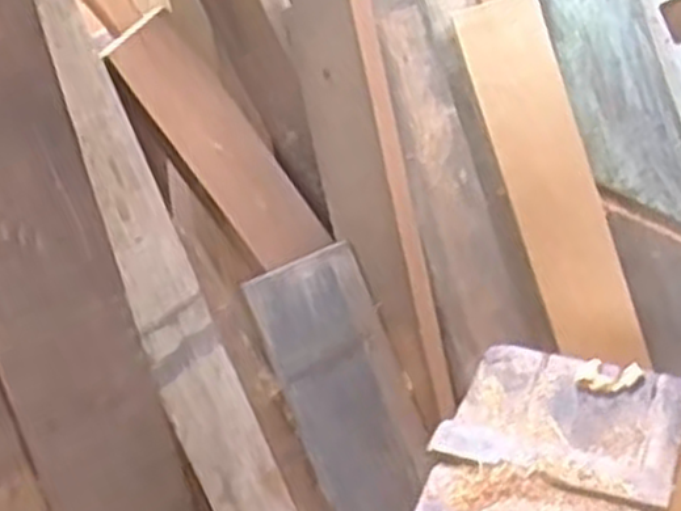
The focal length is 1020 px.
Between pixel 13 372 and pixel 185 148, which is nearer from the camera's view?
pixel 13 372

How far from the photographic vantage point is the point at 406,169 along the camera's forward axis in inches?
47.46

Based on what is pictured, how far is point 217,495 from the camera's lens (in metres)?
1.09

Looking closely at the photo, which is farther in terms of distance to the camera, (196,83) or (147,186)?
(196,83)

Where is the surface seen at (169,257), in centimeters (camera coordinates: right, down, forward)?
(-16.9, 0.1, 104.2)

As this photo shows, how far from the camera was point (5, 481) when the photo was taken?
36.30 inches

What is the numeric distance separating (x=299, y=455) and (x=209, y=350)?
0.668 ft

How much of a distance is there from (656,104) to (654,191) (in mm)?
119

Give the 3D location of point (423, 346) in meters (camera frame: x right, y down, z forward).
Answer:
(0.100, 0.109, 1.229)

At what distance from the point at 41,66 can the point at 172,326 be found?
0.33 metres

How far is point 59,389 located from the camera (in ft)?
3.05

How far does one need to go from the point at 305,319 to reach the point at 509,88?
391 millimetres

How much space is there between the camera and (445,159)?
1.23 metres

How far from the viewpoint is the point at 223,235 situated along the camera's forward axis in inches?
46.91

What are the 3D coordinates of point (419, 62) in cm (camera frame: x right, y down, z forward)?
(9.5, -23.3, 121.8)

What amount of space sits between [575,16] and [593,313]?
1.291ft

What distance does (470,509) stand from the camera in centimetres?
79.9

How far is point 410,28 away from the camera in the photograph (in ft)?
3.98

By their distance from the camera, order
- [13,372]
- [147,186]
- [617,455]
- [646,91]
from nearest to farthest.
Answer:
[617,455] < [13,372] < [147,186] < [646,91]

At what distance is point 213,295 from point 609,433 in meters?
0.50

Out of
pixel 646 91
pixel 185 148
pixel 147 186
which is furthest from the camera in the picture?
pixel 646 91

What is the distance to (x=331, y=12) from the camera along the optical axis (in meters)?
1.15

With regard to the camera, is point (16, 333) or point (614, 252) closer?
point (16, 333)
